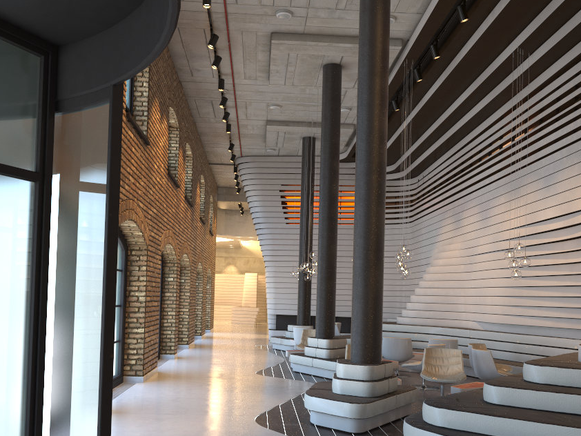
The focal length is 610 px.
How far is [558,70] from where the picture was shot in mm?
10033

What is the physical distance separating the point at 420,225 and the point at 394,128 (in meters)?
3.30

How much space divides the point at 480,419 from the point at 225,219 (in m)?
28.5

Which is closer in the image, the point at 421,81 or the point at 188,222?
the point at 421,81

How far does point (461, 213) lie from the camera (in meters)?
14.4

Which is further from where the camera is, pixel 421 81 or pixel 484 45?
pixel 421 81

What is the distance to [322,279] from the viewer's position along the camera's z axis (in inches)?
455

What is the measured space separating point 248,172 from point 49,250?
17.5 metres

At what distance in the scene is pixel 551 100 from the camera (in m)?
10.4

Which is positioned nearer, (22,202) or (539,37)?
(22,202)

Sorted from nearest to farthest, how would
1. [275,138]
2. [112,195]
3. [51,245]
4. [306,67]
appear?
[112,195] → [51,245] → [306,67] → [275,138]

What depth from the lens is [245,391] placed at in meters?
9.14

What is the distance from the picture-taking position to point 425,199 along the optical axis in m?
18.2

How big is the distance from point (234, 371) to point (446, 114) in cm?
732

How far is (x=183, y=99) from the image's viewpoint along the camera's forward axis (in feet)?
47.5

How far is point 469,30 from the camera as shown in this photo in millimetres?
10385

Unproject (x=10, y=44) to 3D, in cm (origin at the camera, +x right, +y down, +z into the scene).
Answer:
(-135, -83, 304)

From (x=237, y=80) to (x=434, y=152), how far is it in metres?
5.82

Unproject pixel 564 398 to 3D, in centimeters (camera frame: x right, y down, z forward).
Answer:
(230, 151, 498)

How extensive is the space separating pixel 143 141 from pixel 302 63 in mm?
4020

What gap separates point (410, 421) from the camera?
538 centimetres

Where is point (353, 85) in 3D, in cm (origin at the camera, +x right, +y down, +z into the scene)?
(134, -279, 1325)

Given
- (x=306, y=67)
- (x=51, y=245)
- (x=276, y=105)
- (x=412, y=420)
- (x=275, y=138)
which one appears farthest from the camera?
(x=275, y=138)
